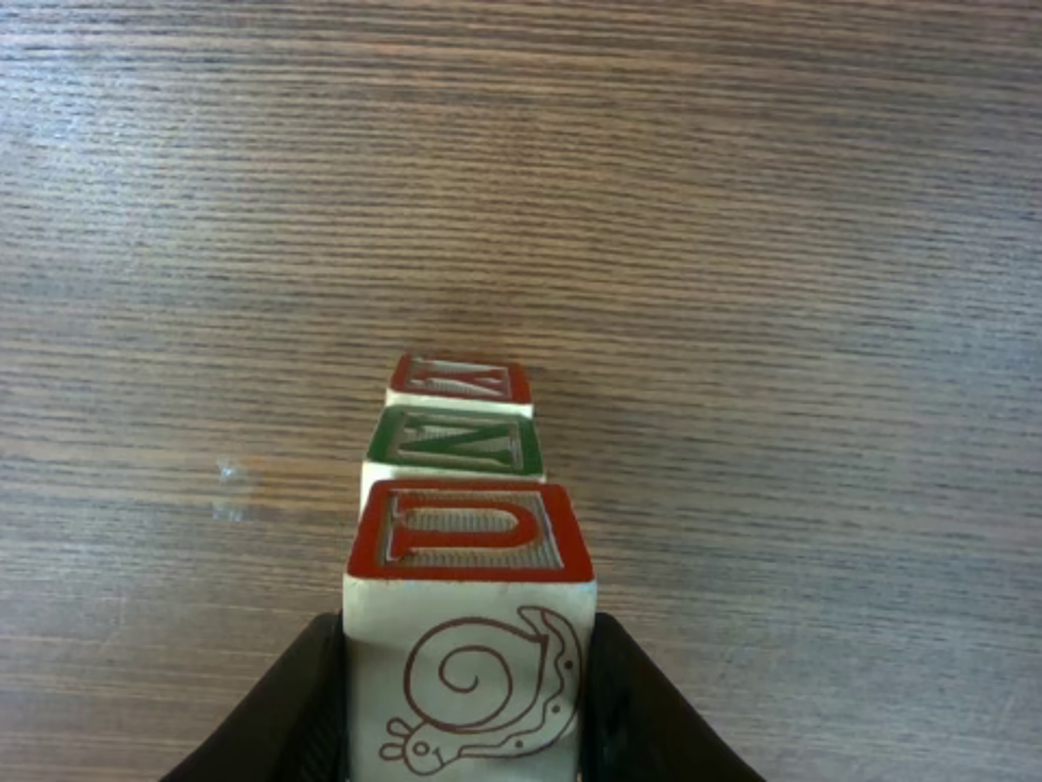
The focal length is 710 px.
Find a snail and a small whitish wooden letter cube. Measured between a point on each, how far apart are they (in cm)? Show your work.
Snail: pixel (496, 709), depth ~ 8.4 cm
Small whitish wooden letter cube: pixel (469, 594), depth ~ 8.0 cm
Gap across the image ~ 1.5 cm
Depth gap = 8.4 - 8.0 = 0.4 cm
Distance = sqrt(gap across the image**2 + depth gap**2) = sqrt(1.5**2 + 0.4**2) = 1.6 cm
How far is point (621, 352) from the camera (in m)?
0.17
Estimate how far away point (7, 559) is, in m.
0.19
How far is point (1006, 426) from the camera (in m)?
0.18
